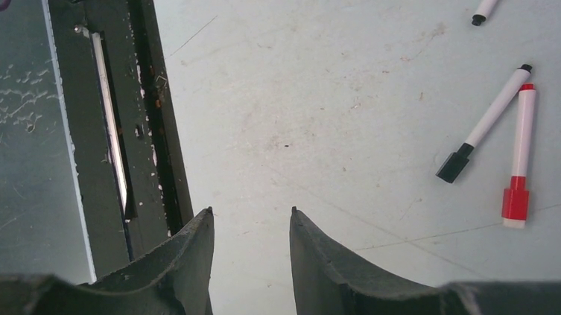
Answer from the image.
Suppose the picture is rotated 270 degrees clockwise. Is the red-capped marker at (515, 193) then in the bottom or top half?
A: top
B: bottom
A
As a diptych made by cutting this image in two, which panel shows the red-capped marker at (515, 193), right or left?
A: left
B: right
B
